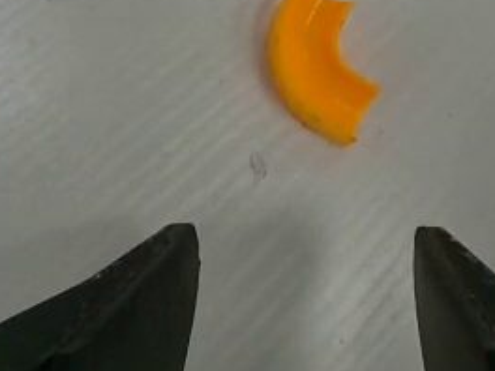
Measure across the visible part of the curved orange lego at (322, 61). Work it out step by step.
Real size ~ 3.0 cm
Opposite edges: (270, 30), (377, 93)
Apparent size = sqrt((377 - 270)**2 + (93 - 30)**2) = 124 px
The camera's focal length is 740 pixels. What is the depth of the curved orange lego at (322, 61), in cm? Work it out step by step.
Distance from the camera = focal length * real size / apparent size = 740 * 3.0 / 124 = 17.9 cm
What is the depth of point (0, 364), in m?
0.08
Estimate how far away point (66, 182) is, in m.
0.16
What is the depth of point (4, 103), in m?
0.16
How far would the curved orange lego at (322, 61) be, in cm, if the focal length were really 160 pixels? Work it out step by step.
Distance from the camera = focal length * real size / apparent size = 160 * 3.0 / 124 = 3.9 cm
